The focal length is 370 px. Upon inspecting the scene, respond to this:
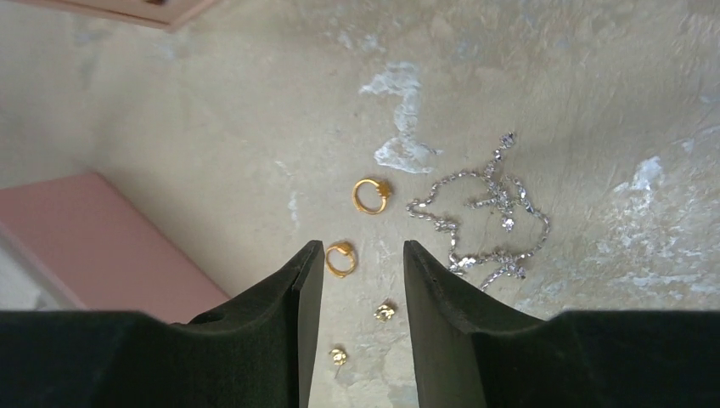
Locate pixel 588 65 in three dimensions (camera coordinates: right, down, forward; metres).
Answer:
(0.097, -0.063, 0.160)

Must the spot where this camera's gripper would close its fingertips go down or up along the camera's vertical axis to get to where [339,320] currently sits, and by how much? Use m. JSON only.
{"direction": "down", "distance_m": 0.060}

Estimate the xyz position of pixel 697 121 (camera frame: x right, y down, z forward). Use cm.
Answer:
(13.8, -3.7, 15.3)

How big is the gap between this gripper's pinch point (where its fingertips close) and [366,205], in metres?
0.071

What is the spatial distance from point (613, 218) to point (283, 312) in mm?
166

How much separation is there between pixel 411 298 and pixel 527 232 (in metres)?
0.099

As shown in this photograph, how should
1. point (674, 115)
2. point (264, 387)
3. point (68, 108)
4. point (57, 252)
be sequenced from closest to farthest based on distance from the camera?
1. point (264, 387)
2. point (674, 115)
3. point (57, 252)
4. point (68, 108)

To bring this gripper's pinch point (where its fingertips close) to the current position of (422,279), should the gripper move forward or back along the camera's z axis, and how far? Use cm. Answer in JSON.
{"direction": "back", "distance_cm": 4.9}

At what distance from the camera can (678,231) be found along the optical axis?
166 mm

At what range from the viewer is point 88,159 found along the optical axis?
0.963 ft

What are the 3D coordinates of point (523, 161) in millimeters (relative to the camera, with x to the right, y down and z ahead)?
(77, -24, 181)

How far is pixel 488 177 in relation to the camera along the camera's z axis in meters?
0.189

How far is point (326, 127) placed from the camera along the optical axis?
21.3 centimetres

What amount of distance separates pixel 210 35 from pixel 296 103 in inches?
2.73

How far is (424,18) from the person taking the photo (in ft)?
0.584

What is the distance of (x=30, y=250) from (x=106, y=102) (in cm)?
11.5

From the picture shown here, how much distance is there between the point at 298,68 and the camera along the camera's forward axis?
8.19 inches

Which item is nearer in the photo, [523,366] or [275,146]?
[523,366]

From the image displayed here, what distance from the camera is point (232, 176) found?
0.811ft

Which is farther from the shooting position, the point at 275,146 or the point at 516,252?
the point at 275,146

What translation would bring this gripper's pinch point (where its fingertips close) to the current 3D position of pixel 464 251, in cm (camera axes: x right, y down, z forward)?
(5.6, 0.8, 5.5)

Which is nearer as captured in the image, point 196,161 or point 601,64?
point 601,64

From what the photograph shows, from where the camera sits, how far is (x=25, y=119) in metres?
0.306

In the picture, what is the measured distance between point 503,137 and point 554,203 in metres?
0.041

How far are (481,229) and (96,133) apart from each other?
0.958ft

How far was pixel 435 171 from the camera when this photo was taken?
0.198 metres

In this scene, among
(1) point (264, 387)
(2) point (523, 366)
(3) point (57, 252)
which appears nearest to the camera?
(2) point (523, 366)
